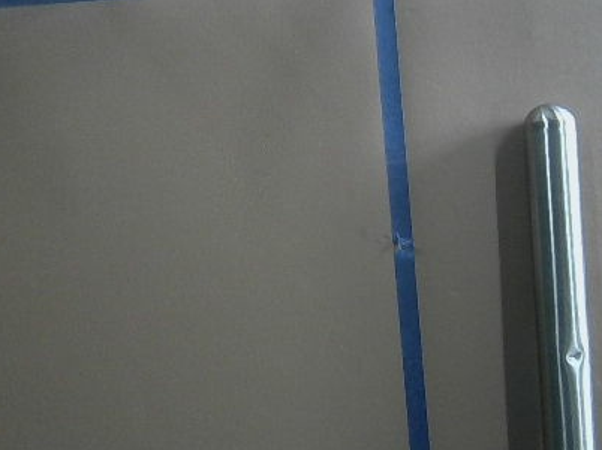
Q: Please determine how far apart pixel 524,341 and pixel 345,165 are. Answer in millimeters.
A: Roughly 126mm in a straight line.
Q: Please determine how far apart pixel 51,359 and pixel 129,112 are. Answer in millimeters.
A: Roughly 126mm in a straight line.
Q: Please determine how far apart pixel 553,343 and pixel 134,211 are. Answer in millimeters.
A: Roughly 210mm in a straight line.
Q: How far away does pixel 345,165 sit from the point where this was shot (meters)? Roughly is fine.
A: Around 0.34m.
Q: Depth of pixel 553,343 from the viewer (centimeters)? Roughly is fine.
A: Around 32cm.
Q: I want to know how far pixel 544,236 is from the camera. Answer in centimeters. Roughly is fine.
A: Around 32cm.
